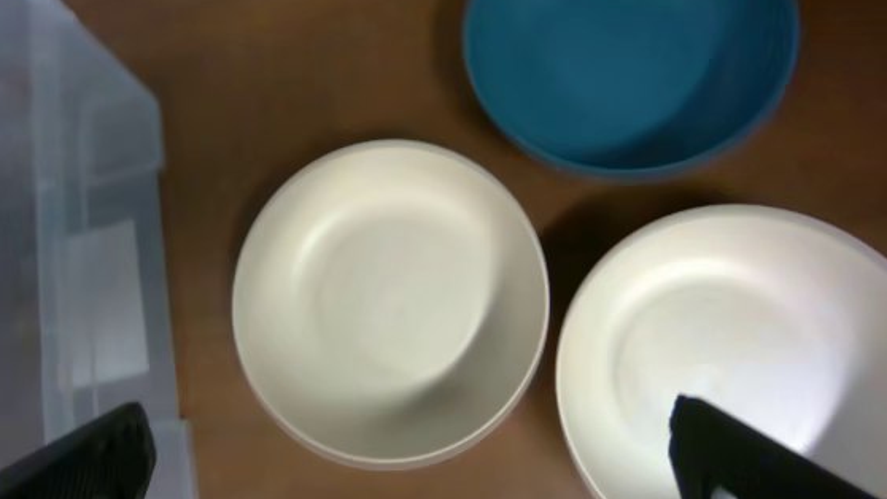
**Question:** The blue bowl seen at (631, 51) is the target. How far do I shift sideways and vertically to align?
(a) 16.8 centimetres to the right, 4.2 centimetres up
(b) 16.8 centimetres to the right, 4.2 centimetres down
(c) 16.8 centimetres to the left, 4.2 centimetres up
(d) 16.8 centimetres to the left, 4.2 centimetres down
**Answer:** a

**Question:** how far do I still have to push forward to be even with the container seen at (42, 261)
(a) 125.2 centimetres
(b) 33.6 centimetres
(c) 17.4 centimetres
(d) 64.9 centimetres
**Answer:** c

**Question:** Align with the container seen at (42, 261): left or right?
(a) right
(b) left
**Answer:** b

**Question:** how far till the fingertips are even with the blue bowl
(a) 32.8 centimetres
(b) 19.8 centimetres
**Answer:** a

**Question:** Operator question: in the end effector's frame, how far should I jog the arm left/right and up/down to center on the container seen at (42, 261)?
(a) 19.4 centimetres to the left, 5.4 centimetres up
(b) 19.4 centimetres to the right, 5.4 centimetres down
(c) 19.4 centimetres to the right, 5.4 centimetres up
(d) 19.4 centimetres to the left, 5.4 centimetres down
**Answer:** d

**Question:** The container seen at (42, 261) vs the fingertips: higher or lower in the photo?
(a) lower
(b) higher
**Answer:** b

